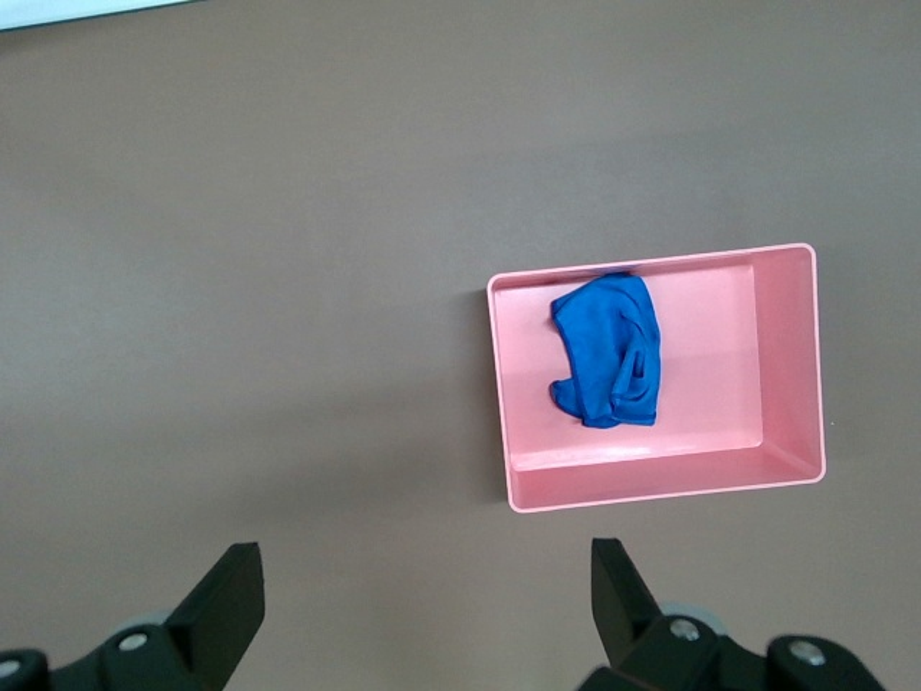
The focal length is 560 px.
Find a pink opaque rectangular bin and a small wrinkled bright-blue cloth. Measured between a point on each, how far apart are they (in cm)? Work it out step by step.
Pink opaque rectangular bin: pixel (785, 362), depth ≈ 59.9 cm
Small wrinkled bright-blue cloth: pixel (606, 367), depth ≈ 62.2 cm
Offset in the image plane ≈ 18.9 cm
Depth offset = 62.2 - 59.9 = 2.3 cm
Distance = √(offset in the image plane² + depth offset²) = √(18.9² + 2.3²) = 19.0 cm
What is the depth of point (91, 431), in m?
0.660
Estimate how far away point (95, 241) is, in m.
0.640
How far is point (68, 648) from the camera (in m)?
0.686
